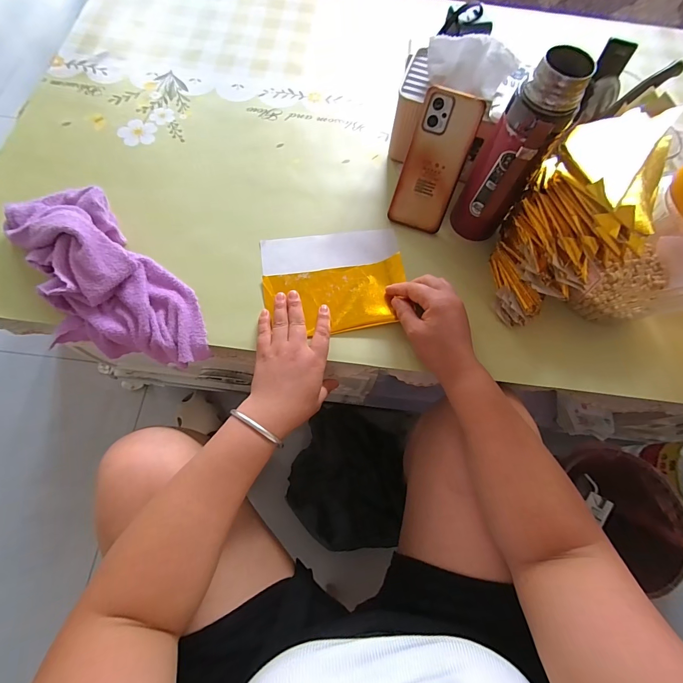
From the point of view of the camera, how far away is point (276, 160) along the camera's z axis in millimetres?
536

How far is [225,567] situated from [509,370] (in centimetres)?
40.1

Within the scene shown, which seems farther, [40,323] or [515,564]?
[40,323]

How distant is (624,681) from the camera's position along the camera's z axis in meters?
0.223

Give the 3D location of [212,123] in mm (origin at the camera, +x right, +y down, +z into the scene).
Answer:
(-203, -346, 556)

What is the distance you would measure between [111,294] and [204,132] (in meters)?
0.301

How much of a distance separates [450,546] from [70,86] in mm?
870

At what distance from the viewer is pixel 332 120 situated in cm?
57.1

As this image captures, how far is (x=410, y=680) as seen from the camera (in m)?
0.258

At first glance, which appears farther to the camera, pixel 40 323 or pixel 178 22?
pixel 178 22

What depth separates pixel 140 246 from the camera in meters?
0.466

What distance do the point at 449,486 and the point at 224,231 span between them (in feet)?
1.438

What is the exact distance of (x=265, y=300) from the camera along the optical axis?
451 millimetres

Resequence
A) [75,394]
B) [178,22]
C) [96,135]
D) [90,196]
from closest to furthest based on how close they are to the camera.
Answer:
[90,196], [96,135], [178,22], [75,394]

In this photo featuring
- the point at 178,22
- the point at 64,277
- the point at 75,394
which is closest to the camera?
the point at 64,277

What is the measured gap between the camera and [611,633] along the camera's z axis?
9.78 inches

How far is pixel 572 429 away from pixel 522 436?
17.91 inches

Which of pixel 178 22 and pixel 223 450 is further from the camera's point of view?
pixel 178 22

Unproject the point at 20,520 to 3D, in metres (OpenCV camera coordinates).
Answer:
(-0.859, 0.478, 0.939)

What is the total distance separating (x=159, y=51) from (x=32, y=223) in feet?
1.360

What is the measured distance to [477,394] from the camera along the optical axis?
0.373 metres

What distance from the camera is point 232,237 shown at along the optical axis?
1.579 feet

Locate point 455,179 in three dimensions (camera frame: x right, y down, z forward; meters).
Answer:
(0.152, -0.215, 0.468)
